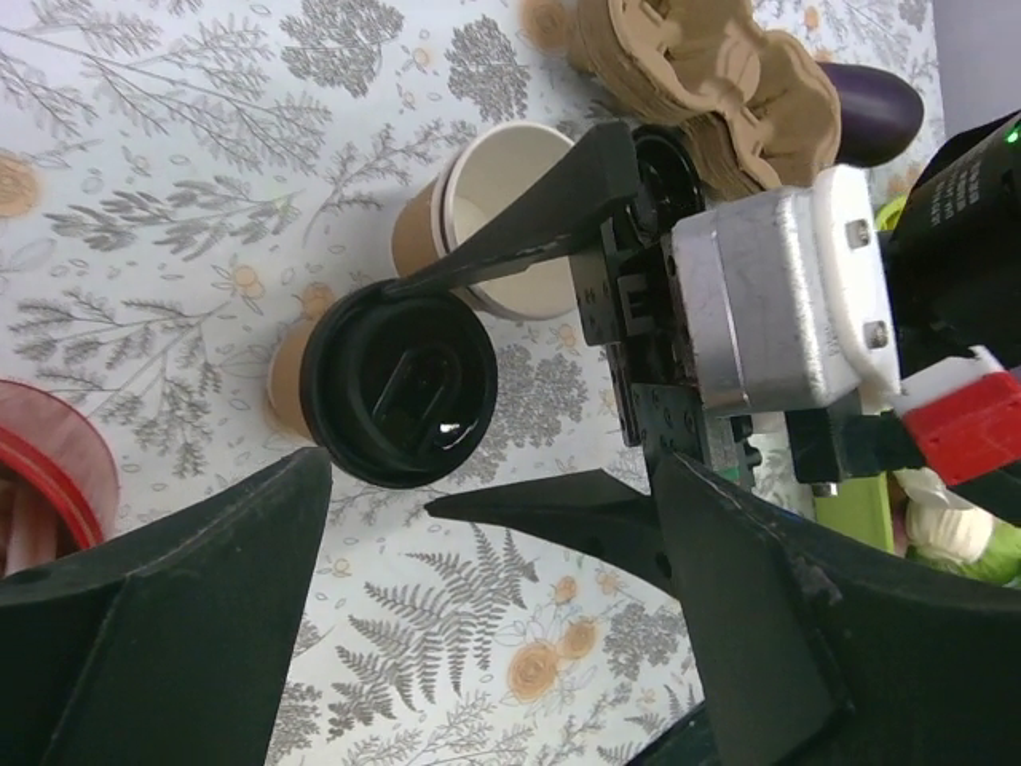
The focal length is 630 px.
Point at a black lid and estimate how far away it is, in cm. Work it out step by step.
Location: (399, 374)
Endpoints: (302, 370), (494, 403)
Apparent size = √((494 − 302)² + (403 − 370)²) = 195 px
Physical size ≈ 8.3 cm
Depth = focal length × physical size ÷ apparent size = 630 × 8.3 ÷ 195 = 26.8 cm
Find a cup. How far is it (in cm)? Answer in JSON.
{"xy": [512, 155], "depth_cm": 28.5}
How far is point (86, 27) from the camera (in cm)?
27.8
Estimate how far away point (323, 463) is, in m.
0.151
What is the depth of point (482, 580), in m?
0.396
